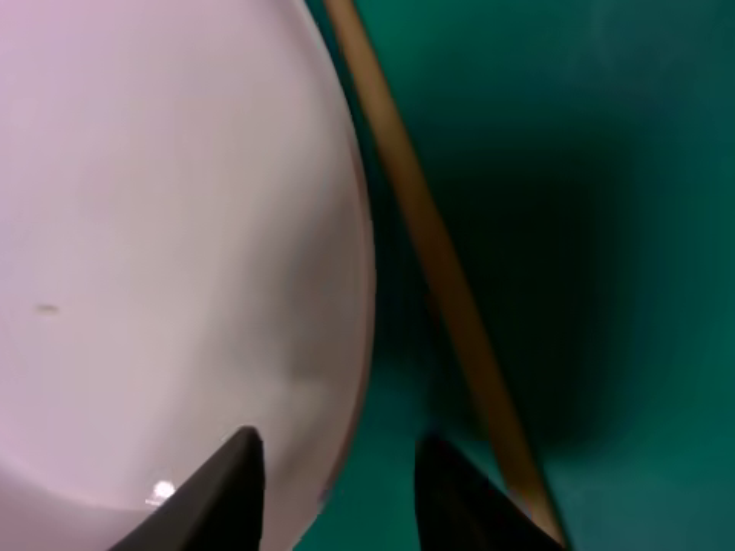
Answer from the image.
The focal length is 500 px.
(1) Using depth, how far is the pale pink plate at [81, 230] from the spot at pixel [654, 331]?
[1] 125 millimetres [2] 38 millimetres [3] 84 millimetres [4] 56 millimetres
Solution: 1
(2) If I'm looking through this camera, how far away is the pale pink plate at [81, 230]?
[1] 117 millimetres [2] 217 millimetres
Solution: 1
(3) Compute the depth of the spot at pixel [507, 334] in camera coordinates.
[1] 46 millimetres [2] 22 millimetres [3] 96 millimetres [4] 204 millimetres
Solution: 3
(4) Is the spot at pixel [371, 167] farther from the camera than the spot at pixel [9, 446], or is it the other way around?
[1] the spot at pixel [371, 167] [2] the spot at pixel [9, 446]
Solution: 2
(5) How far from the camera would you say the spot at pixel [447, 228] is?
[1] 94 millimetres [2] 186 millimetres [3] 48 millimetres
Solution: 1
(6) How far does the spot at pixel [244, 242] lie from the point of view of this shot?
[1] 204 millimetres [2] 104 millimetres [3] 145 millimetres [4] 74 millimetres
Solution: 2
(7) Depth to the spot at pixel [571, 236], please.
[1] 159 millimetres [2] 91 millimetres
Solution: 2
